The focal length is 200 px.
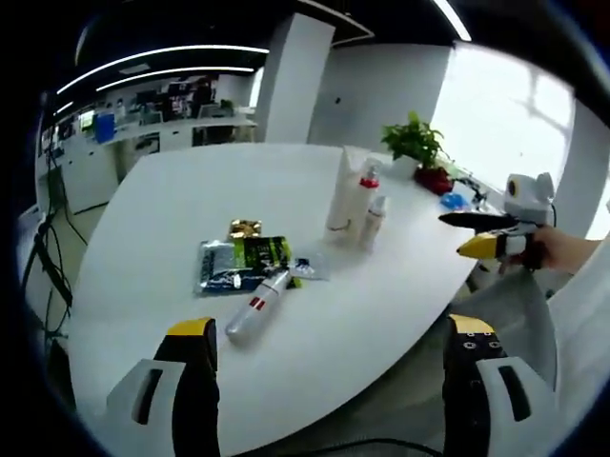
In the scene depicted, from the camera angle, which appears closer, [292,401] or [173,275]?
[292,401]

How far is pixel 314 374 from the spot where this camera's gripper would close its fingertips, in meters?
0.12

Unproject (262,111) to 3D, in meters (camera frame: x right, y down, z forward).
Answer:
(-0.867, -1.724, 2.359)

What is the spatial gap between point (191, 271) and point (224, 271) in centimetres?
5.6

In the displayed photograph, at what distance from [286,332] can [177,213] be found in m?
0.35

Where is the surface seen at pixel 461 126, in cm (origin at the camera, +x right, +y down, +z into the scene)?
(155.1, -122.6, 164.0)

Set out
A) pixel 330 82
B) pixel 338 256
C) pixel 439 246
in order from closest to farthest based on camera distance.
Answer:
pixel 338 256
pixel 439 246
pixel 330 82

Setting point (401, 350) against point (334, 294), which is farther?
point (334, 294)

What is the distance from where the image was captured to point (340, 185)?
1.073ft

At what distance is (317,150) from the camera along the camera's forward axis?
1.12 metres

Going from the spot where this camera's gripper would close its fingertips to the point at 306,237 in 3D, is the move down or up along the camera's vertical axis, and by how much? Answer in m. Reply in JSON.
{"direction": "up", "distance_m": 0.045}

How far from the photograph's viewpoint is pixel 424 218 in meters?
0.62

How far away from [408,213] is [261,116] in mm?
2653

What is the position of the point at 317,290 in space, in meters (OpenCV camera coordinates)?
(-0.010, 0.083, 0.291)

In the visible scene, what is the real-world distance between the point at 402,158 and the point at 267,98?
2257 millimetres

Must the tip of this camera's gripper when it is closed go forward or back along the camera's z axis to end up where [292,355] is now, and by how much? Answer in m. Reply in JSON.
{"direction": "forward", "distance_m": 0.075}

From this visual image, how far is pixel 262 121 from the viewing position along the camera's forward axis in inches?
94.76

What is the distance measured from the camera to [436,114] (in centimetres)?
182.9

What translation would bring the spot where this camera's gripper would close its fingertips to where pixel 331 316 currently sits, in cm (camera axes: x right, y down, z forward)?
(1.2, 6.0, 13.3)

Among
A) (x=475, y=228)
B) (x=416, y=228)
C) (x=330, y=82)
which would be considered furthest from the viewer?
(x=330, y=82)

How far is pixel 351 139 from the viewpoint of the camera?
9.476 feet

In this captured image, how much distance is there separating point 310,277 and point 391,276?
0.15m

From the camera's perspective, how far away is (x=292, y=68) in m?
1.97

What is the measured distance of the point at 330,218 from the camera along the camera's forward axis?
37.0 centimetres

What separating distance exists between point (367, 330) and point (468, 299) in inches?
8.29

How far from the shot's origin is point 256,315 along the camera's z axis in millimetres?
207
